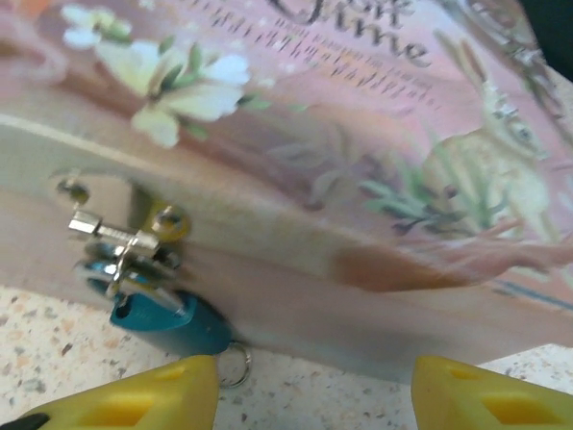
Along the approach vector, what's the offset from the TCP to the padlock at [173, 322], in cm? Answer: 0.8 cm
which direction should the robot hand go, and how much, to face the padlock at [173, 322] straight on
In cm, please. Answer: Left by 3.6 cm; up by 1.0 cm
